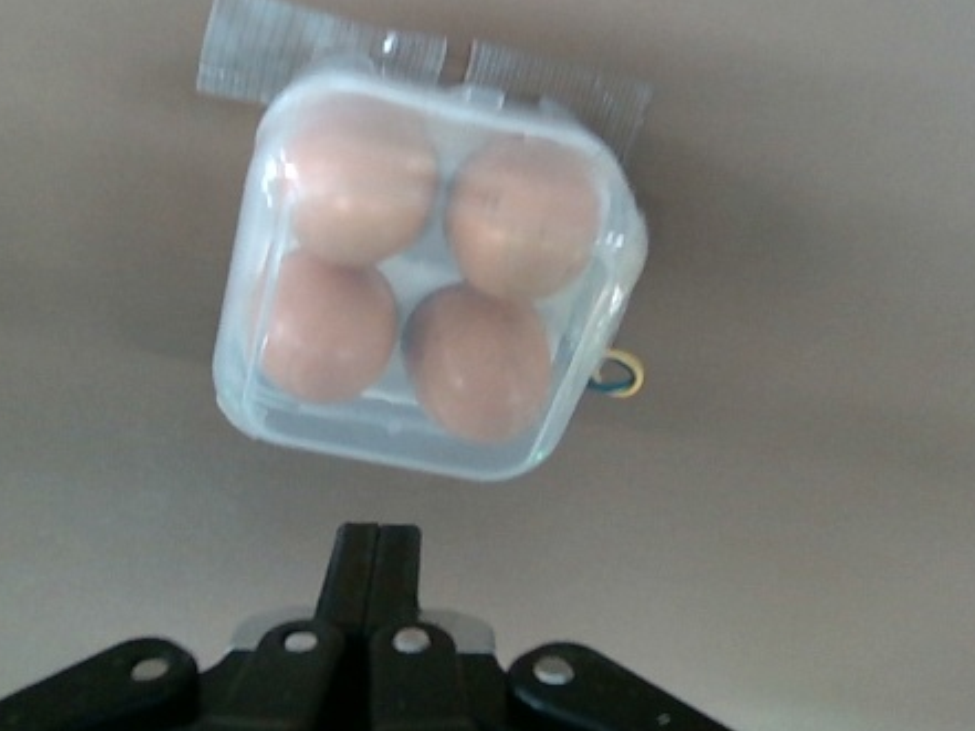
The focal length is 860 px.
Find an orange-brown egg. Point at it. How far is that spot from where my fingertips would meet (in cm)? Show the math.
Where the fingertips would meet: at (377, 576), depth ≈ 16.4 cm
Orange-brown egg: at (525, 204), depth ≈ 21.3 cm
Ahead = object depth - fingertip depth = 21.3 - 16.4 = 4.9 cm
Right of the fingertips ≈ 3.4 cm
Down from the fingertips ≈ -7.4 cm
Total distance = √(ahead² + right² + down²) = √(4.9² + 3.4² + (-7.4)²) = 9.5 cm
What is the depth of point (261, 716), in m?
0.10
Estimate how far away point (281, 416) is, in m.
0.25
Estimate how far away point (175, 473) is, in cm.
30.7
